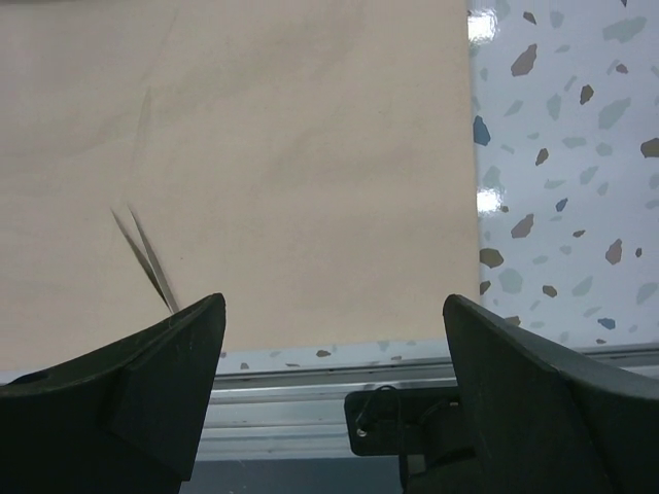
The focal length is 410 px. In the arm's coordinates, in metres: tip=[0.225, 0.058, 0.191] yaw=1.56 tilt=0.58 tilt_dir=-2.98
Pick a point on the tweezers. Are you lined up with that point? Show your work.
Tweezers: at (147, 257)
Spot straight below the gripper: (361, 208)
Offset right in the image ≈ -0.185 m
Offset up in the image ≈ -0.049 m
Image right, in the arm's axes = (cos(yaw), sin(yaw)) = (cos(1.56), sin(1.56)) = (0.011, 1.000)
Image up, in the arm's axes = (-sin(yaw), cos(yaw)) = (-1.000, 0.011)
Move = offset right × image right + offset up × image up = -0.185 × (0.011, 1.000) + (-0.049) × (-1.000, 0.011) = (0.047, -0.186) m
Goal = tip + move = (0.225, 0.058) + (0.047, -0.186) = (0.272, -0.128) m
Length of the move = √(0.047² + (-0.186)²) = 0.192 m
Lined up (within 0.02 m)? 0.192 ≥ 0.02, so no
